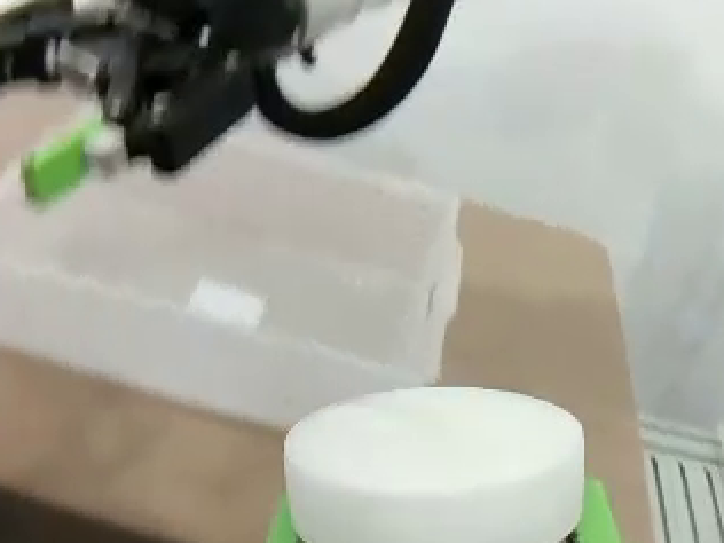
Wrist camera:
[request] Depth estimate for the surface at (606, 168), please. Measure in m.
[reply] 1.438
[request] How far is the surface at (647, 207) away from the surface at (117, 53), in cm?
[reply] 127.6
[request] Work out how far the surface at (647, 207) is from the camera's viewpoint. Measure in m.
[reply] 1.459
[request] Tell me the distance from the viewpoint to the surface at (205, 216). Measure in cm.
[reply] 63.5
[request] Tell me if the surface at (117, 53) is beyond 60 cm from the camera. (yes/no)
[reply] no
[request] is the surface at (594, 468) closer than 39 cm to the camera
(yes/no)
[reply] no
